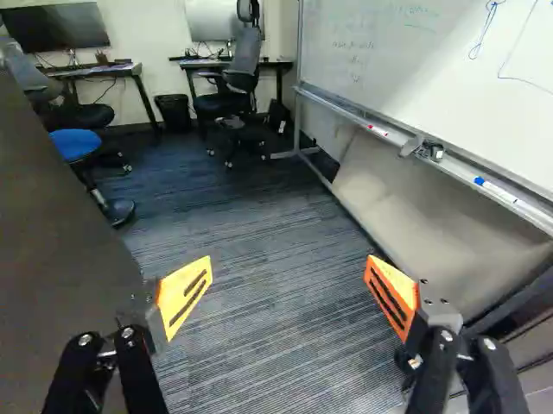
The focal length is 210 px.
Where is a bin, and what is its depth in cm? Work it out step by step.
Location: (173, 112)
Edge pixels: (161, 115), (188, 111)
Size in pixels = √((188 - 161)² + (115 - 111)²) = 27 px
True size ≈ 31.9 cm
Distance from the camera = focal length × true size / size in pixels = 210 × 31.9 / 27 = 248.1 cm
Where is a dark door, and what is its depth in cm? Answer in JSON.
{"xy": [61, 224], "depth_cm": 58.5}
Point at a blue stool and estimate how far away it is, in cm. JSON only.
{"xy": [76, 145], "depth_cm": 105.7}
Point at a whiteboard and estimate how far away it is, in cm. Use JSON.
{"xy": [432, 68], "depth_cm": 70.5}
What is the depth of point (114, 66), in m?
1.99
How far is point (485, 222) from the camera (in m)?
0.77
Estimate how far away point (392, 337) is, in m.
0.91
